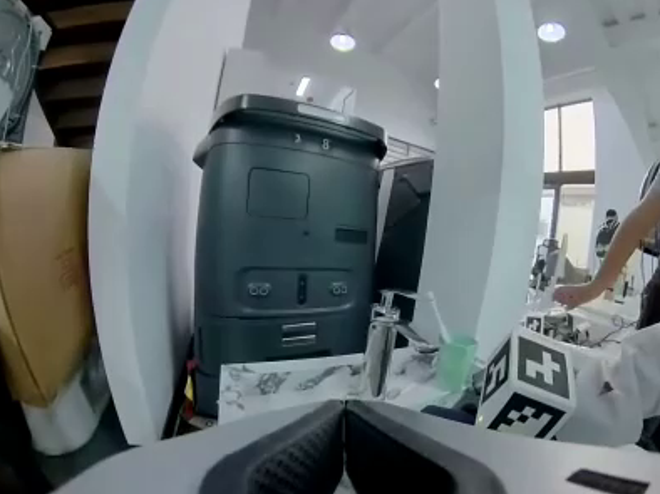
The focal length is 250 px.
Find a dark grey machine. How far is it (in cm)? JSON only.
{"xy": [292, 253], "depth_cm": 64.9}
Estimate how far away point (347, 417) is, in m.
0.095
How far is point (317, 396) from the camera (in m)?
0.359
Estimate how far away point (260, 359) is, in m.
0.662
